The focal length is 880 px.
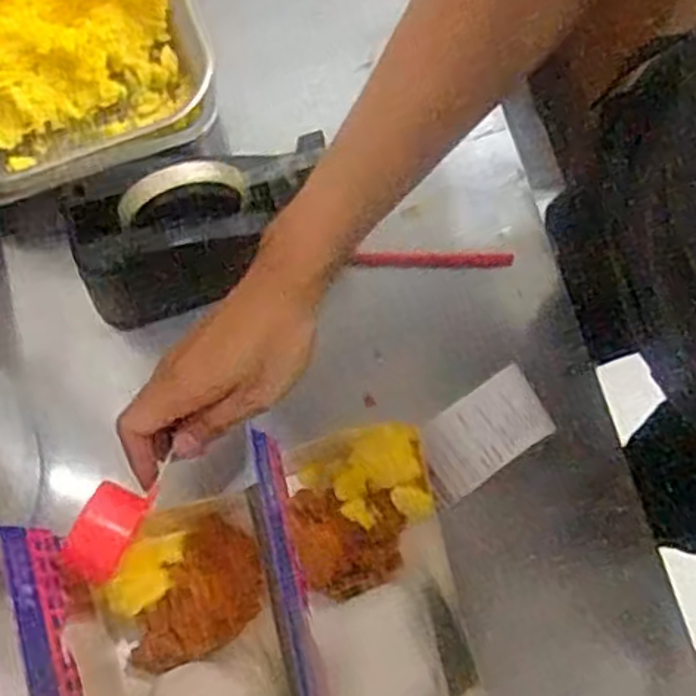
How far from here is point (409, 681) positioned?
0.552 meters

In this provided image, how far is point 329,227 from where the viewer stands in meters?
0.496

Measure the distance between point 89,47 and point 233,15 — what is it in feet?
0.450

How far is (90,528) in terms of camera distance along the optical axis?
1.609 feet

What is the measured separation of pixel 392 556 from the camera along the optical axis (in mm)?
587

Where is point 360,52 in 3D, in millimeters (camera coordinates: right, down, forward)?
(10, -246, 729)

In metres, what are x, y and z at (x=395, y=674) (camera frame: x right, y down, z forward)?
(0.029, 0.202, 0.551)

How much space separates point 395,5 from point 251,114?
0.159 m

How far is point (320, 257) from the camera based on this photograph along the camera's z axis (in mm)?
499

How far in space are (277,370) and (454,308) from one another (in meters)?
0.369

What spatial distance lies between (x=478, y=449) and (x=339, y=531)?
0.374 ft

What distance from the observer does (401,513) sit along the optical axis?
0.590 metres

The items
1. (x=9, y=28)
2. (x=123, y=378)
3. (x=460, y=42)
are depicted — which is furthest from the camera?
(x=123, y=378)

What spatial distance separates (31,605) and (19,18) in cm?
43.3

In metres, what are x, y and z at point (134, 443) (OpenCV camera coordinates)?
(-0.121, 0.054, 0.497)

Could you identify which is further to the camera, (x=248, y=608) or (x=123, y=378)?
(x=123, y=378)

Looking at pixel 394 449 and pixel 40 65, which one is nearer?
pixel 394 449

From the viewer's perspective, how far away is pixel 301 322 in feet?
1.636

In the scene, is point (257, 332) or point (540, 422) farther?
point (540, 422)

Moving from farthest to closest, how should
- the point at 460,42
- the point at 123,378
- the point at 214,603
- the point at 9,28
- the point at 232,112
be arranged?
the point at 123,378
the point at 232,112
the point at 9,28
the point at 214,603
the point at 460,42

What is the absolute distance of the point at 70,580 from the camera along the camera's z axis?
19.12 inches

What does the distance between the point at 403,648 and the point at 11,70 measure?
0.505m

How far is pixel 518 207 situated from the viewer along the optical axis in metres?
0.693
